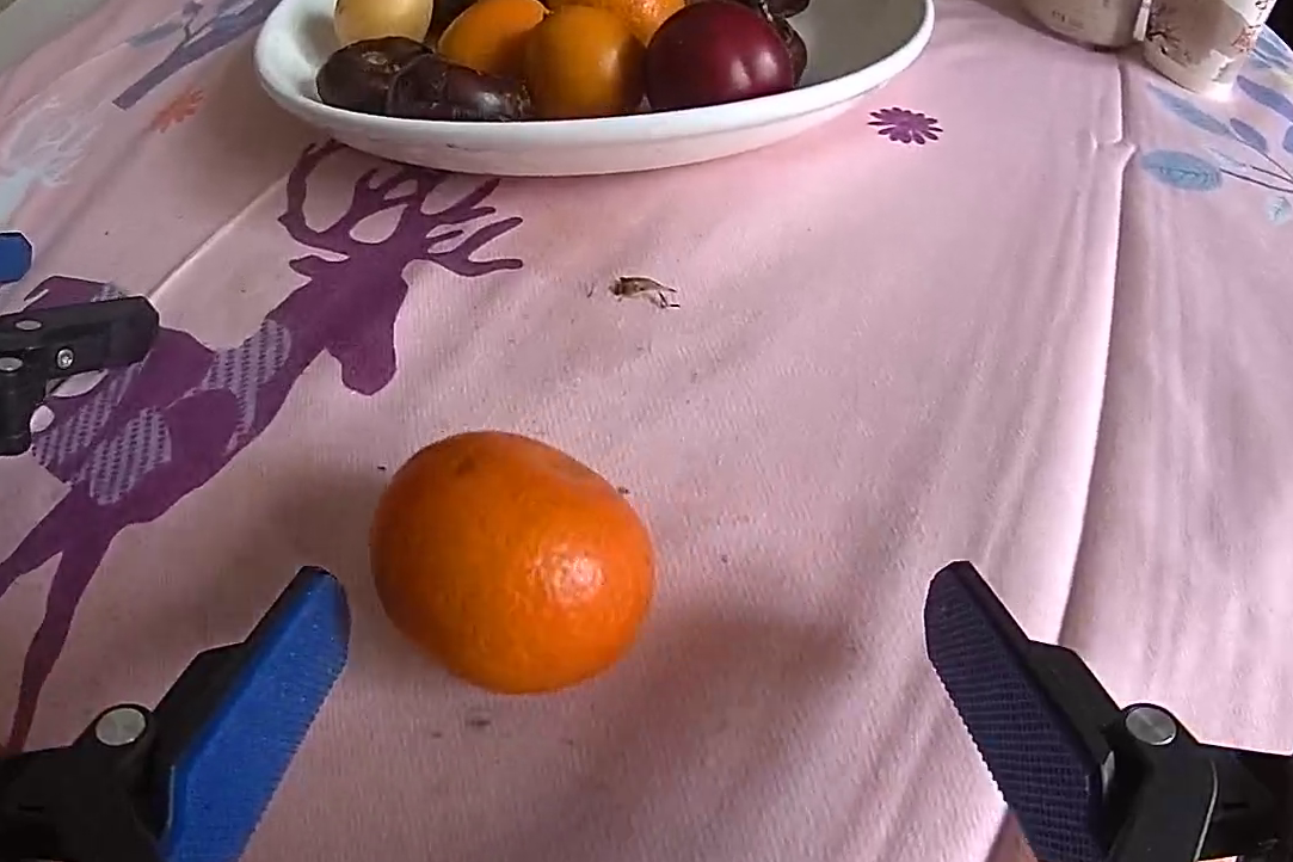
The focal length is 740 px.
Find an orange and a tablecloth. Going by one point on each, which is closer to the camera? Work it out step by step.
Orange: at (512, 560), depth ≈ 10.2 cm
Tablecloth: at (874, 389), depth ≈ 16.2 cm
Comparison: 10.2 < 16.2
Closer: orange
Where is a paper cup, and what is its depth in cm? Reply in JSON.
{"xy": [1213, 1], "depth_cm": 22.7}
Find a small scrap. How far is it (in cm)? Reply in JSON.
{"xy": [645, 291], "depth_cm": 18.4}
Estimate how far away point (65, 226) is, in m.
0.22
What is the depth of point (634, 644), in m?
0.13
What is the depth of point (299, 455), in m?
0.15
